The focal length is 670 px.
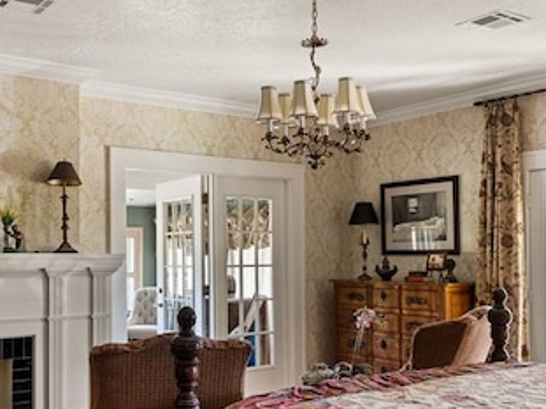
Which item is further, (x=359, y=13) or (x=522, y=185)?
(x=522, y=185)

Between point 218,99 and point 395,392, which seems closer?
point 395,392

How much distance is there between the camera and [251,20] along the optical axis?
382 centimetres

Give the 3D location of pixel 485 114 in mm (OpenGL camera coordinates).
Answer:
(1638, 683, -5504)

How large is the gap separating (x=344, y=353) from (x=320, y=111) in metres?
3.38

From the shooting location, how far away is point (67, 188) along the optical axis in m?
4.66

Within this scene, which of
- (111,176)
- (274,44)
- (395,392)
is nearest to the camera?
(395,392)

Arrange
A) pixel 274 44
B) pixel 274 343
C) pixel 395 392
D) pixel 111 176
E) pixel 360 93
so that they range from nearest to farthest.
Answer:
pixel 395 392
pixel 360 93
pixel 274 44
pixel 111 176
pixel 274 343

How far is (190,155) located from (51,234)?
1448 millimetres

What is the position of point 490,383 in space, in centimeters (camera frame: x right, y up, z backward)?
(80, -67, -253)

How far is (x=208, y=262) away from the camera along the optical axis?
5.75 meters

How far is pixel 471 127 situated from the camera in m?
5.67

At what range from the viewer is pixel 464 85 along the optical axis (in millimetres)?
5388

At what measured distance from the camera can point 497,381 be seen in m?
2.56

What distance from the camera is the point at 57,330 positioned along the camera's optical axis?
4.37 meters

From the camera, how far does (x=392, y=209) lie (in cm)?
622

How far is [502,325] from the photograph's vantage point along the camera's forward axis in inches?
135

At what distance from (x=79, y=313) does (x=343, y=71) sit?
8.26 ft

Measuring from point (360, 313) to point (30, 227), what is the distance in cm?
229

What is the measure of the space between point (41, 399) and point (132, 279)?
5058mm

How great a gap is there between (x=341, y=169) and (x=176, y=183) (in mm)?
1604

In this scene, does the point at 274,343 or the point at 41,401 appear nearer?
the point at 41,401

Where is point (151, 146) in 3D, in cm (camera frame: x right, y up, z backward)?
(-97, 46, -533)
